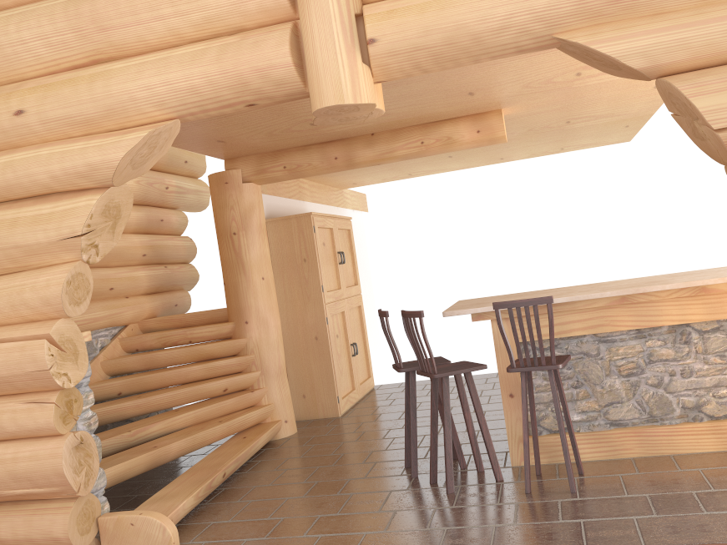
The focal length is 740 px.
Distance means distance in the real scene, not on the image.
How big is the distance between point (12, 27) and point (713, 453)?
5.55 meters

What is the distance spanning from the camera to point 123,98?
4519mm

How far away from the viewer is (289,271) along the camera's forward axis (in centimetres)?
871

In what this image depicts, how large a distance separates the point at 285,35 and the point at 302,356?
503 centimetres

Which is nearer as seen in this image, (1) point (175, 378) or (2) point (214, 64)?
(2) point (214, 64)

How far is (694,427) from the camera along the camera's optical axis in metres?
5.39

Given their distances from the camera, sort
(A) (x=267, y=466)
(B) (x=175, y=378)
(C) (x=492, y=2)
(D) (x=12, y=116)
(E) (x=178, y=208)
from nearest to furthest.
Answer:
(C) (x=492, y=2), (D) (x=12, y=116), (A) (x=267, y=466), (B) (x=175, y=378), (E) (x=178, y=208)

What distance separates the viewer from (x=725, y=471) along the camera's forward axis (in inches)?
193

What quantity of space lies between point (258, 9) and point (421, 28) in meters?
1.00

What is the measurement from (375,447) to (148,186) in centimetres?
398

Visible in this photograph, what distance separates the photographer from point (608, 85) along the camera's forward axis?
6.84 metres

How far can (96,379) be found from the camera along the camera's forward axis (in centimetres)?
733

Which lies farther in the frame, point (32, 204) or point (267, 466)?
point (267, 466)

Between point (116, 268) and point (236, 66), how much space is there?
4175 mm

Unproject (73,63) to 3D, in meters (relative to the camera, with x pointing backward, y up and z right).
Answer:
(-4.73, 1.33, -1.85)

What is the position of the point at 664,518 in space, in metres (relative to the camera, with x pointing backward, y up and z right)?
(-4.27, -1.42, 1.74)

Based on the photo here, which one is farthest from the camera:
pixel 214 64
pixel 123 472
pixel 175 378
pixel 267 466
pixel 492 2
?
pixel 175 378

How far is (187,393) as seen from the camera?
7.28 meters

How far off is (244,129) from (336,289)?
3.21m

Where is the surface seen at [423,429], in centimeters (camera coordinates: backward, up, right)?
(-738, -156, 60)

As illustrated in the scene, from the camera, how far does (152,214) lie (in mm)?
8639

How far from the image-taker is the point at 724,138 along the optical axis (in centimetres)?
370

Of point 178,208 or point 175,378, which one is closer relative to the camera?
point 175,378
